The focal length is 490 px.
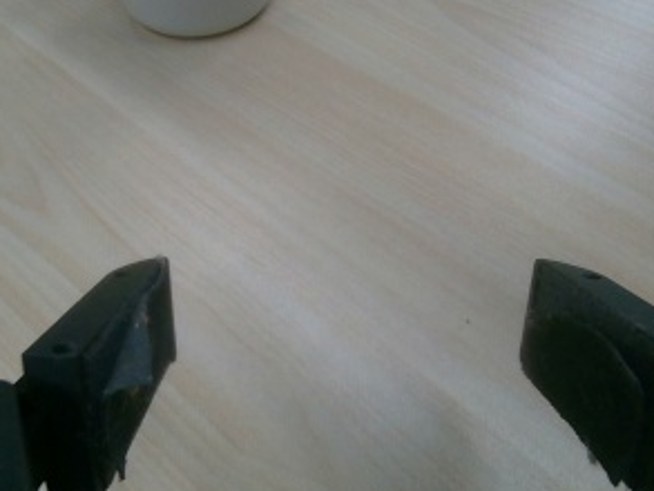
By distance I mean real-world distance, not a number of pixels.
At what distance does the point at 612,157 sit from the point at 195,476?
177 mm

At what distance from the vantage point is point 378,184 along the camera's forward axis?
0.571 feet

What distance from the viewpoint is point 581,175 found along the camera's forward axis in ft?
0.584

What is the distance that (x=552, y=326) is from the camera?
0.295ft

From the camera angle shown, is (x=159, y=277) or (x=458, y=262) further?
(x=458, y=262)

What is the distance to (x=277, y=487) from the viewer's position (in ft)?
0.394

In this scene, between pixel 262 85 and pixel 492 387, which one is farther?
pixel 262 85

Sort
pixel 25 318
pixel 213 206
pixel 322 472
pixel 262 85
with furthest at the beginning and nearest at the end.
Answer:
pixel 262 85 → pixel 213 206 → pixel 25 318 → pixel 322 472

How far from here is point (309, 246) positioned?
0.159 meters

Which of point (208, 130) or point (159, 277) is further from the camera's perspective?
point (208, 130)

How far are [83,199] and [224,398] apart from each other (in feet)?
0.295

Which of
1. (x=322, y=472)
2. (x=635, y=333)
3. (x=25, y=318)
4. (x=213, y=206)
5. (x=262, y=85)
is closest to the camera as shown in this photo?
(x=635, y=333)

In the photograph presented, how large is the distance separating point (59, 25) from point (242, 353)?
19.0 cm

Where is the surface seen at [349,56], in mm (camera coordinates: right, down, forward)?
(9, -82, 212)

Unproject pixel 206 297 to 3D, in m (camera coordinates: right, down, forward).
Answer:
(-0.037, 0.016, 0.148)

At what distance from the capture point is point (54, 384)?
0.062 metres

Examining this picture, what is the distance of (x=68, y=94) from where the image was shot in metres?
0.197

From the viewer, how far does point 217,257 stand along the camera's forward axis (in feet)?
0.512

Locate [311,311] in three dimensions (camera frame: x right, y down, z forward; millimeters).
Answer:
(-5, 20, 146)

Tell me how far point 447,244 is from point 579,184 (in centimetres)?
5.6

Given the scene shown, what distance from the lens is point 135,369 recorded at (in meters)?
0.078

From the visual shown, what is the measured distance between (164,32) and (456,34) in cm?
13.2

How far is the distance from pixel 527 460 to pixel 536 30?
18.7 centimetres
